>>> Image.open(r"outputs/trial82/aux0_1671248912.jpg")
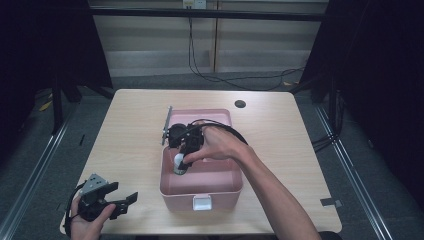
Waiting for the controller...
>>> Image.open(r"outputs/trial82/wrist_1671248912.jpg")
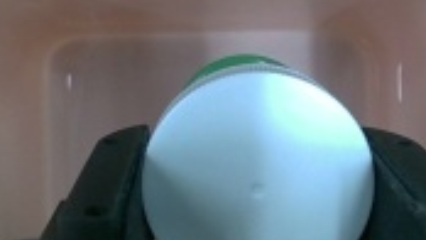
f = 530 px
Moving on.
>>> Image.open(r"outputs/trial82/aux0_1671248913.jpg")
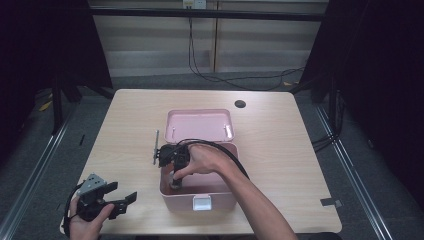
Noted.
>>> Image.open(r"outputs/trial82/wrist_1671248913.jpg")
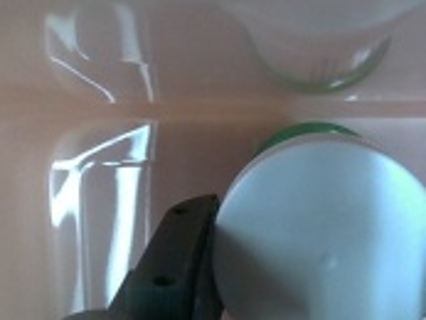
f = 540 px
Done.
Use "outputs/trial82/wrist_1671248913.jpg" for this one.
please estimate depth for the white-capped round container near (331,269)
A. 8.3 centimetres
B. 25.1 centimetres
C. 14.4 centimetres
A

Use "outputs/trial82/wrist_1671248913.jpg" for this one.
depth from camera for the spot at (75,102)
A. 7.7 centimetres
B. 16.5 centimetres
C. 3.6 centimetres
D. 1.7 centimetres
B

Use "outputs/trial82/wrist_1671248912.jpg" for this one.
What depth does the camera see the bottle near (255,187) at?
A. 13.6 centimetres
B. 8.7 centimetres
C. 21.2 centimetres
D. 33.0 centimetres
B

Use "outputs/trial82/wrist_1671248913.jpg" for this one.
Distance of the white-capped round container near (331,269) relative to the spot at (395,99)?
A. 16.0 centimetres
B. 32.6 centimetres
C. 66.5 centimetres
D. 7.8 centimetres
D

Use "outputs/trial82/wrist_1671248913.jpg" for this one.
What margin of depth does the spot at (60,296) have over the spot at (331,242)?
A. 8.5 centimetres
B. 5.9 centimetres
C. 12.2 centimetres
A

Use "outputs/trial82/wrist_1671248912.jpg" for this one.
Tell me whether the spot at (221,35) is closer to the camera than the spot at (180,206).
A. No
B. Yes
A

